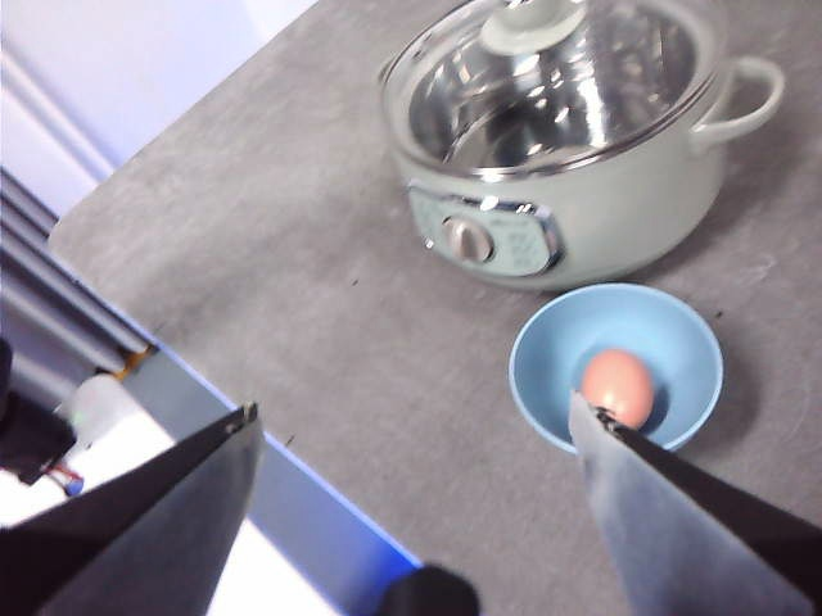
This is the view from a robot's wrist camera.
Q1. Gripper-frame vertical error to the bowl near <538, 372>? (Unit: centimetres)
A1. down 10.9 cm

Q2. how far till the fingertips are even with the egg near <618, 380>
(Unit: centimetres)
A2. approx. 20.0 cm

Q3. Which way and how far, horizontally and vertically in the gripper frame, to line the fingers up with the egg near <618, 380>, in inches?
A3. right 4.8 in; down 3.9 in

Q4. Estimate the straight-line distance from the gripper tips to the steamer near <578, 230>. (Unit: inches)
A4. approx. 10.8 in

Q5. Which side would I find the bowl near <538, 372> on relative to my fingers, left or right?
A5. right

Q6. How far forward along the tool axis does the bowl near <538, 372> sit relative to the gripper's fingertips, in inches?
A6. approx. 9.0 in

